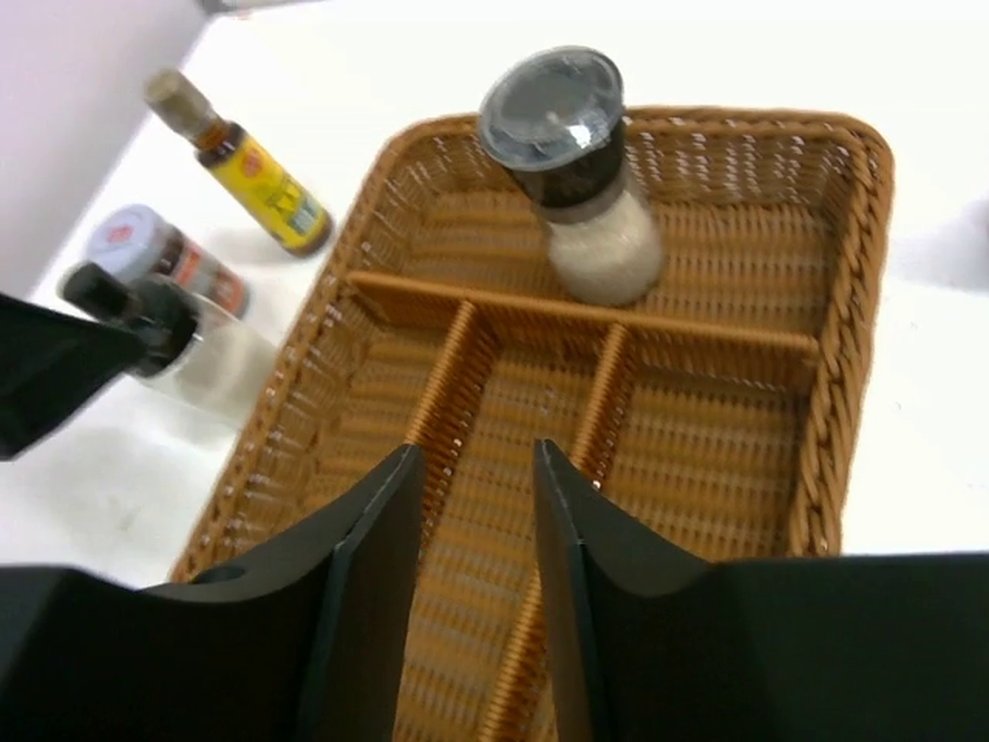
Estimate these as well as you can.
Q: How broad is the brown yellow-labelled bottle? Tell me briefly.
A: It's about 3.6 centimetres across.
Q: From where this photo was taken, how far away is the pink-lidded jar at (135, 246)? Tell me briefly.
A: About 39.6 centimetres.
